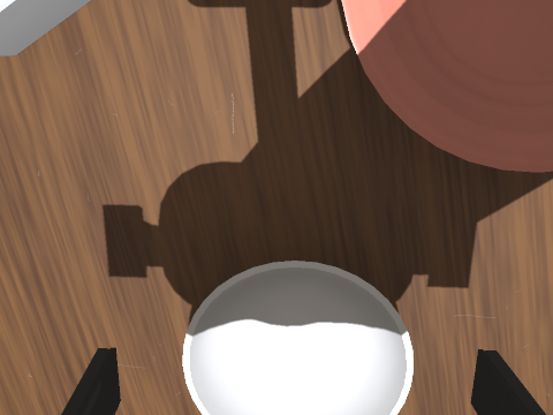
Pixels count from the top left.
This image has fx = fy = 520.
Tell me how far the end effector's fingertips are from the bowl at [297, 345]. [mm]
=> 103
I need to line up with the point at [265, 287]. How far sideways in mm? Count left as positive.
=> +9
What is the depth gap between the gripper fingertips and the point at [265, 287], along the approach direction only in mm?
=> 90
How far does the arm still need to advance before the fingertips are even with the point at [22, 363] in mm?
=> 105
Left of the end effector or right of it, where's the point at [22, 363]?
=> left
